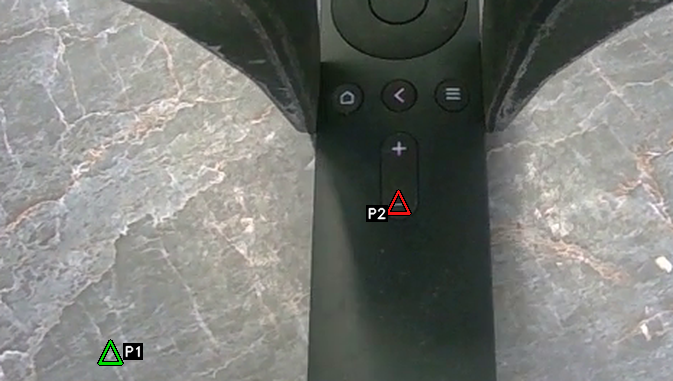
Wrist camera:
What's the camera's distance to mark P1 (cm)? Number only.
14.5
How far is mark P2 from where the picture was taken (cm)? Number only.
13.3
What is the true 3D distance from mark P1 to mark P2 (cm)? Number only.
7.4
